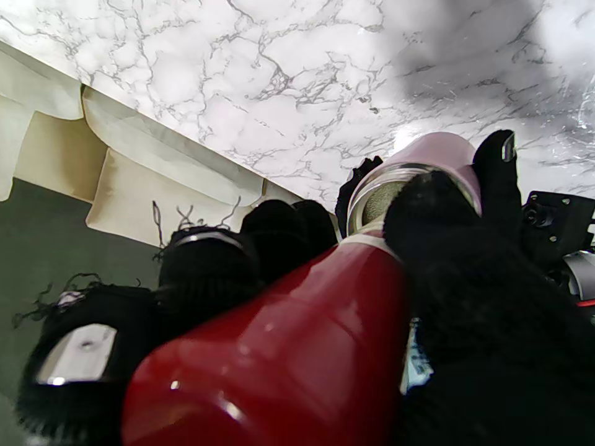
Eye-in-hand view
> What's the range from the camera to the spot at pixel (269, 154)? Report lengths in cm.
56.6
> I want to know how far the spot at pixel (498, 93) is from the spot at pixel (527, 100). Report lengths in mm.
32
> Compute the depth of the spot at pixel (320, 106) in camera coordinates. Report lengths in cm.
42.0
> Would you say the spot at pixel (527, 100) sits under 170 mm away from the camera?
No.
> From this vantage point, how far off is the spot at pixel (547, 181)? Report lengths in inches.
21.6
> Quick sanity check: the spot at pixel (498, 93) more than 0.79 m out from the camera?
No.
